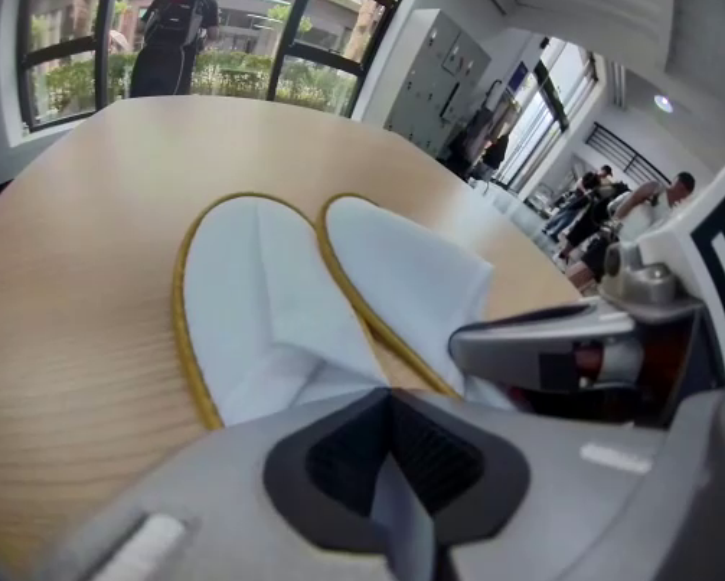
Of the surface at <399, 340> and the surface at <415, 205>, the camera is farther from the surface at <415, 205>.
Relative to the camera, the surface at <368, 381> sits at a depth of 12 cm.
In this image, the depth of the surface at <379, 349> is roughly 14 cm.
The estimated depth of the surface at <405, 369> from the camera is 13 cm.
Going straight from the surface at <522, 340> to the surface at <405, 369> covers 7 cm.
